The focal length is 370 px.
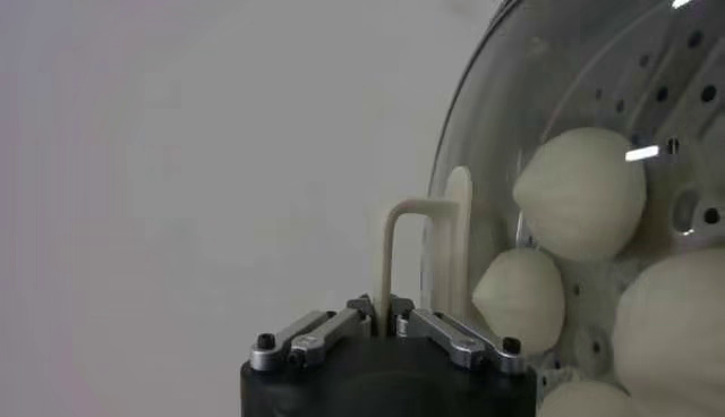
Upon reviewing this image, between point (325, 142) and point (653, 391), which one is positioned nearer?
point (653, 391)

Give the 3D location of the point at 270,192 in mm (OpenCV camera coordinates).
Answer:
(-125, -24, 496)

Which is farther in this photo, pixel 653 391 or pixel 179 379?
pixel 179 379

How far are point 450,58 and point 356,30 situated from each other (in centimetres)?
13.6

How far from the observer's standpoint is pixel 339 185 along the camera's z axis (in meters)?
0.498

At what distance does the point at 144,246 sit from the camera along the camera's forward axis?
1.579 feet

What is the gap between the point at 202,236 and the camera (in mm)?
487

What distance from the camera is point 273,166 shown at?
1.634ft

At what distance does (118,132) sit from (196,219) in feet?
0.508

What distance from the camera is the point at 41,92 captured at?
1.576 ft

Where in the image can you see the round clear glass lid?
(589, 136)

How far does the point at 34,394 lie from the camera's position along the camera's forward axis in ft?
1.500

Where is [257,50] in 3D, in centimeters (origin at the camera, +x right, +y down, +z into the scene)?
(-14.5, -21.7, 50.5)

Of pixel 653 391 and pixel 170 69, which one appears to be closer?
pixel 653 391

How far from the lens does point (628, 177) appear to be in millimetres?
186

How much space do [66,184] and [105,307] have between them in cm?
16.8

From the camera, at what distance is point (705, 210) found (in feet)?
0.536

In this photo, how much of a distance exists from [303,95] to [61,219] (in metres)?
0.350
